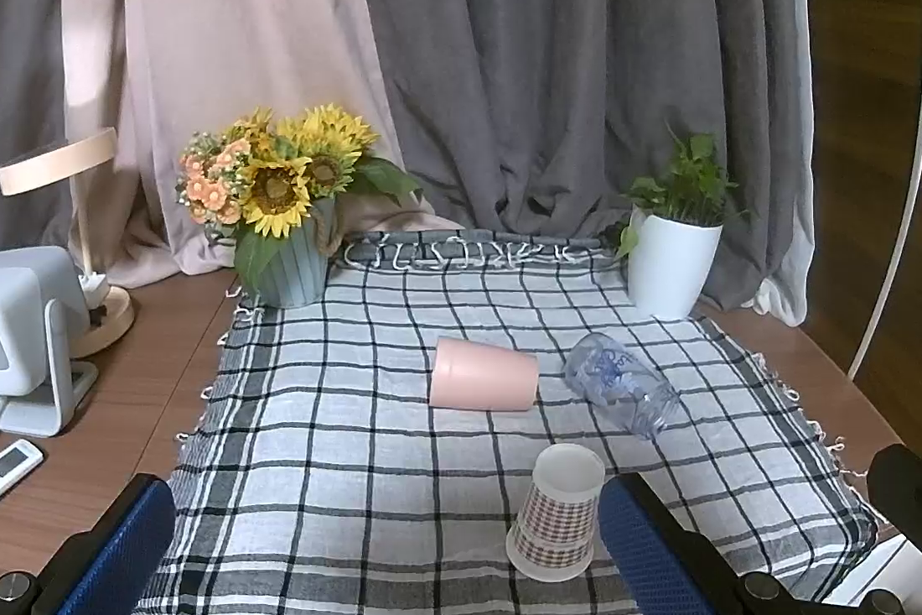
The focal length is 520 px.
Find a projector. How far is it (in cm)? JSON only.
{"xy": [3, 332], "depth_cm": 40.4}
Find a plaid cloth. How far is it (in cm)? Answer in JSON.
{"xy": [351, 501], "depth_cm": 43.2}
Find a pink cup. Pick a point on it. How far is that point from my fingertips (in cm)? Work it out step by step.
Where the fingertips would meet: pixel (385, 465), depth: about 13.1 cm
Pink cup: pixel (483, 377), depth: about 49.9 cm
Ahead = object depth - fingertip depth = 49.9 - 13.1 = 36.8 cm
Right of the fingertips: about 9.5 cm
Down from the fingertips: about 1.0 cm
Distance = sqrt(ahead^2 + right^2 + down^2) = sqrt(36.8^2 + 9.5^2 + 1.0^2) = 38.0 cm
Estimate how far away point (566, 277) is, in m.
0.795
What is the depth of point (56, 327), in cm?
47.4
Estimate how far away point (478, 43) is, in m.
0.653
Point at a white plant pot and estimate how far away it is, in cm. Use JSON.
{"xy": [674, 257], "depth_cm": 62.6}
